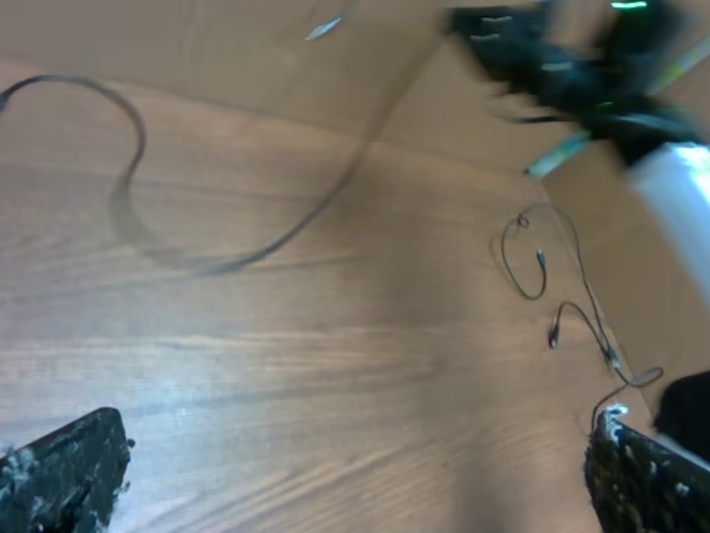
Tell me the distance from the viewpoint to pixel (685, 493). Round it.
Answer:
3 inches
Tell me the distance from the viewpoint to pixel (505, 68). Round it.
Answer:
19 inches
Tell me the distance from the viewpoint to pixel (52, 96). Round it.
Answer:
24 inches
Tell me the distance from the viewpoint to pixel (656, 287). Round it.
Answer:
38 inches
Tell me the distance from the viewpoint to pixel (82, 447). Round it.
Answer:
3 inches
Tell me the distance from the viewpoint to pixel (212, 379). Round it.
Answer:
21 inches
